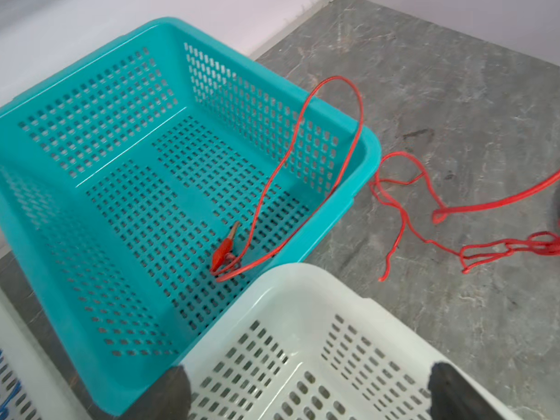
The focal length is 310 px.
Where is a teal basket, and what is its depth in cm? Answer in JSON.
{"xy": [121, 163], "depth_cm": 41.2}
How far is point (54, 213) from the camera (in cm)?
31.6
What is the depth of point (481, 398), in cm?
7.8
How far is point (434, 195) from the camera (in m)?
0.350
